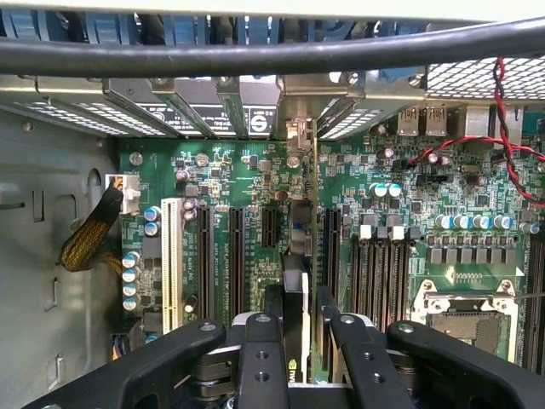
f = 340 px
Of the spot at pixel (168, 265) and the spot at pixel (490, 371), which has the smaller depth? spot at pixel (490, 371)
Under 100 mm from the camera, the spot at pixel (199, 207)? No
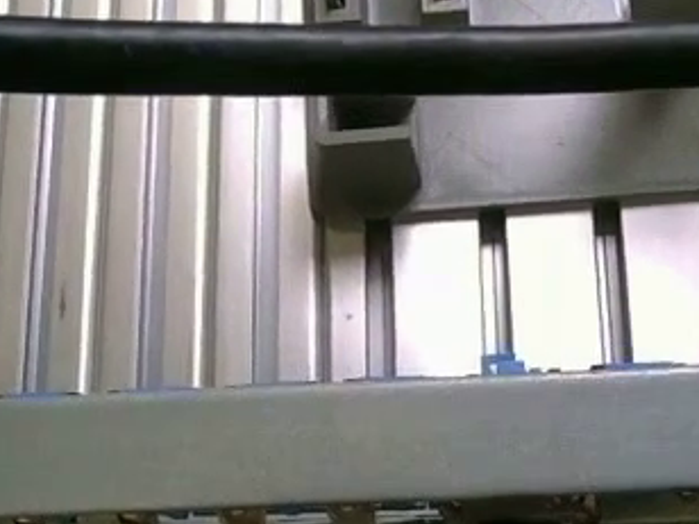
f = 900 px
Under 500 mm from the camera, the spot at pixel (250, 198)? Yes
